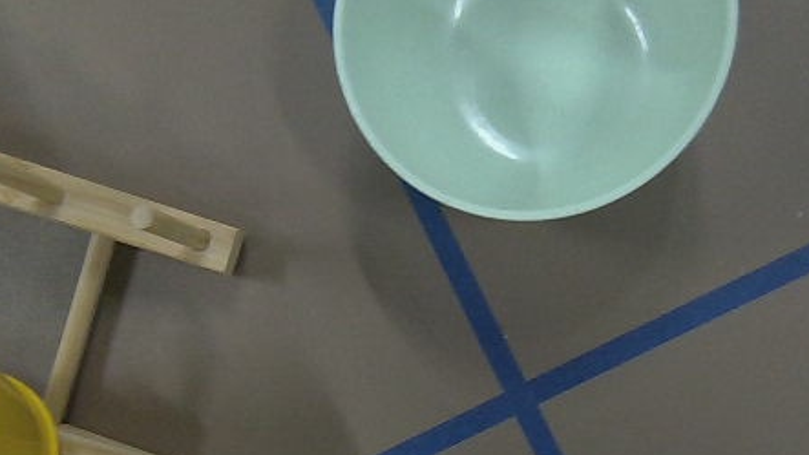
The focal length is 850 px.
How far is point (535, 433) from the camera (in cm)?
33.3
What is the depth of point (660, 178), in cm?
32.8
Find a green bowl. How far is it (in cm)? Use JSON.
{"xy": [534, 57], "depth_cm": 32.9}
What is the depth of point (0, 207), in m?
0.374
